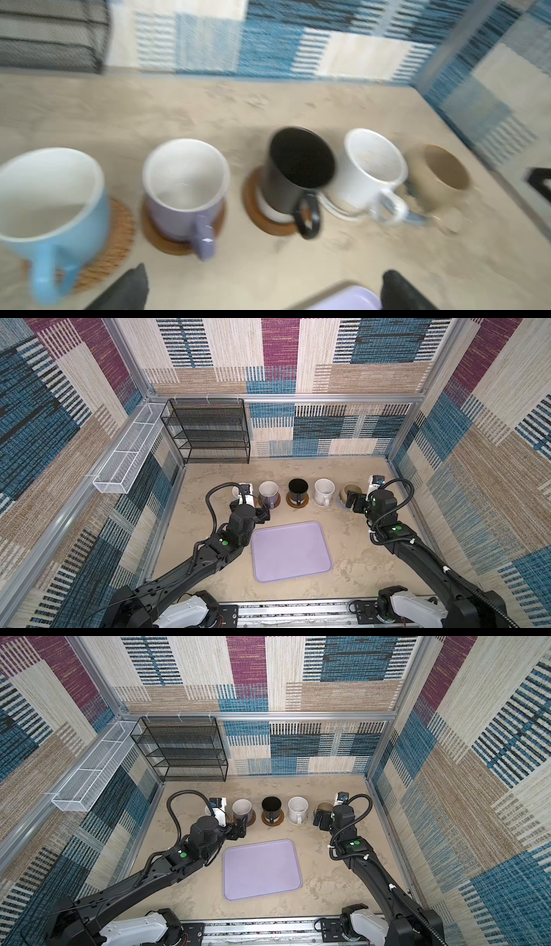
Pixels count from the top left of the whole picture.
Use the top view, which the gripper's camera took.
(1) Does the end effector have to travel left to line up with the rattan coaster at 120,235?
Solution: yes
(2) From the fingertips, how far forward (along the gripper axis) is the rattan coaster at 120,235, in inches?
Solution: about 6.5 inches
